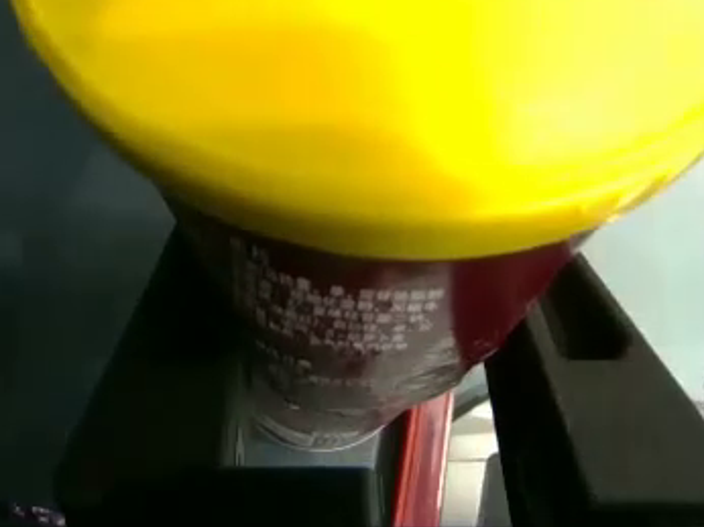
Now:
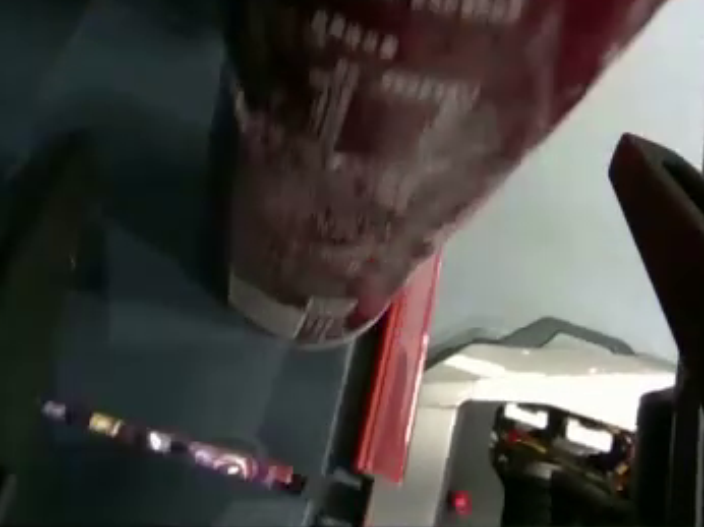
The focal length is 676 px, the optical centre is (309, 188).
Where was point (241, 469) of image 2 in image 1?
out of view
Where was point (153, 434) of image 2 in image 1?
out of view
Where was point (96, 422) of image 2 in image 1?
out of view
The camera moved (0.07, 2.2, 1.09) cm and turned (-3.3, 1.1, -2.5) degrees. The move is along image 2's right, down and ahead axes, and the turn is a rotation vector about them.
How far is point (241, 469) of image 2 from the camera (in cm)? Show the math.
In image 1: out of view, so can't triangulate
Estimated depth ≈ 20.7 cm
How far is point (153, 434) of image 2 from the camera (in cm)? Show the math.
In image 1: out of view, so can't triangulate
Estimated depth ≈ 20.9 cm
